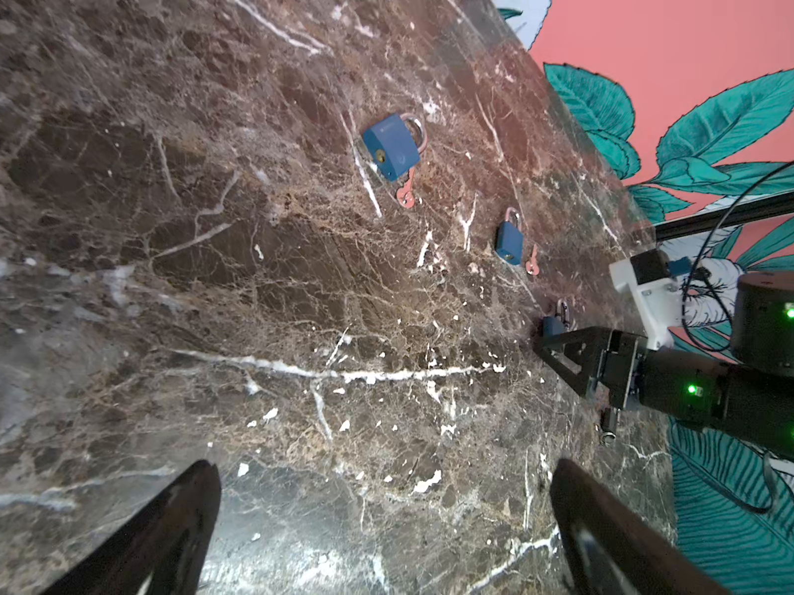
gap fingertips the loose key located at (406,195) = 24.6 cm.
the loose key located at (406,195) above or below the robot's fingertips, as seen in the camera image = Above.
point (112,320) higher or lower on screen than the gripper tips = Higher.
